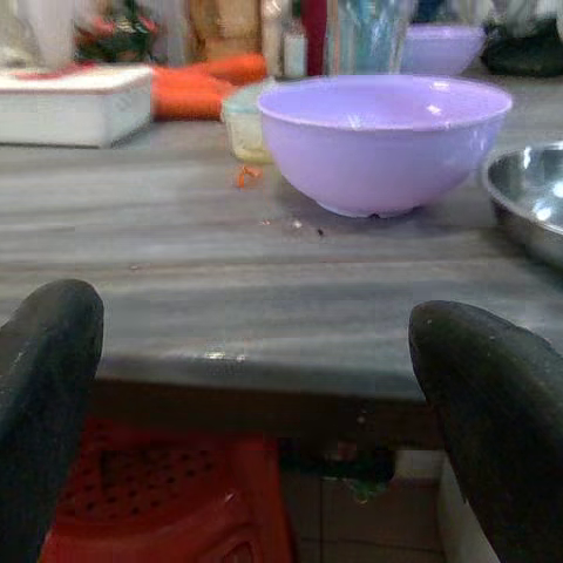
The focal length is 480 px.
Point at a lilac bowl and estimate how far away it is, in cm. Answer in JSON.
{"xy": [382, 140], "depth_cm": 22.2}
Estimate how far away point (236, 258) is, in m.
0.25
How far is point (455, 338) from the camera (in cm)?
8.4
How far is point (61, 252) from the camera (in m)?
0.27
